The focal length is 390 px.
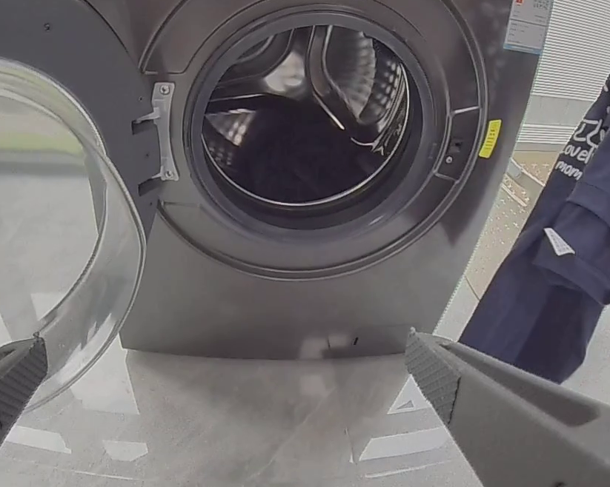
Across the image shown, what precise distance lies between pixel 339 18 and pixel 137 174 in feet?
0.917

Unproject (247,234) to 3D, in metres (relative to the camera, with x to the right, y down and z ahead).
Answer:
(-0.079, -0.012, 0.542)

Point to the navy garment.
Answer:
[609, 208]

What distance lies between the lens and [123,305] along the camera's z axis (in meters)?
0.321

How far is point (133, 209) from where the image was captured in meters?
0.298

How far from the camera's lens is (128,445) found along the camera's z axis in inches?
22.44

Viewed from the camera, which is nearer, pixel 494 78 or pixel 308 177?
pixel 494 78

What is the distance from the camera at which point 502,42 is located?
0.416 m

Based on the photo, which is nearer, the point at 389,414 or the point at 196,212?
the point at 196,212

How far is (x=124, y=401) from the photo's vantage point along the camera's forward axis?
625 millimetres

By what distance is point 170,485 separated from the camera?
21.34 inches

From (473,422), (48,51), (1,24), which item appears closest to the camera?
(473,422)

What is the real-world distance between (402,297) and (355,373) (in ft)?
0.629

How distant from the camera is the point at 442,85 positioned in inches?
17.63

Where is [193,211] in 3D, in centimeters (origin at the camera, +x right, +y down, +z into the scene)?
(-15.1, -4.1, 51.1)

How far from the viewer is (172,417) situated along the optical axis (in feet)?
2.060

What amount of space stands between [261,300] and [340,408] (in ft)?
0.838

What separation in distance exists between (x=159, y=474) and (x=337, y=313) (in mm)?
383
